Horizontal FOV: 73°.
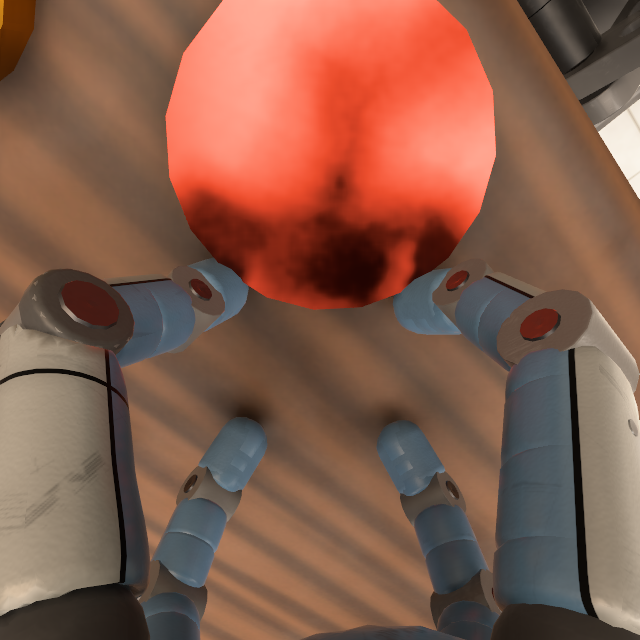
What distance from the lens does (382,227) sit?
0.325 ft

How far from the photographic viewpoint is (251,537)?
0.175 m

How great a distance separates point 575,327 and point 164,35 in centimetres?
9.7

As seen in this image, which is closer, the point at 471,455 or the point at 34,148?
the point at 34,148

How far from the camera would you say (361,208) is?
3.82 inches

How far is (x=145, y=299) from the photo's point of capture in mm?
74

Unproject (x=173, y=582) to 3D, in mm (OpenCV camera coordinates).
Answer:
(-35, 63, 103)

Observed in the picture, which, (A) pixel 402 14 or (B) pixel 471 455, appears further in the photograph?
(B) pixel 471 455

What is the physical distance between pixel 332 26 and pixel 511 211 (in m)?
0.060

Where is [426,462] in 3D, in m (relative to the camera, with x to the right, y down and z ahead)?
(0.031, 0.041, 0.125)

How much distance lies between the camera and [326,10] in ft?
0.261

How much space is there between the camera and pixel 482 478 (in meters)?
0.155

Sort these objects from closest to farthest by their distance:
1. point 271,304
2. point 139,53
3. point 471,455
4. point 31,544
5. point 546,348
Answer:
point 31,544
point 546,348
point 139,53
point 271,304
point 471,455

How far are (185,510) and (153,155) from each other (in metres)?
0.092

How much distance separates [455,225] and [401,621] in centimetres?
19.4

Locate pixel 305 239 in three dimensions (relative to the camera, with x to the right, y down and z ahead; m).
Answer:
(-0.003, -0.019, 0.101)

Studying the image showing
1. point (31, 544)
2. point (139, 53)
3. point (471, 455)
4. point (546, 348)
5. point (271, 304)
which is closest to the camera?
point (31, 544)

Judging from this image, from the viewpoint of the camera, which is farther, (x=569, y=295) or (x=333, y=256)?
(x=333, y=256)

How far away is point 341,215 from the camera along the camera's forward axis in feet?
0.321

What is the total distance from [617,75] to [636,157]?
570 mm

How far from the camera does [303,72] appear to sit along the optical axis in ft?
0.277

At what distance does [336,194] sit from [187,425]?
0.309ft

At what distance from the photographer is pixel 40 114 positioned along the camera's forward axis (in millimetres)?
100
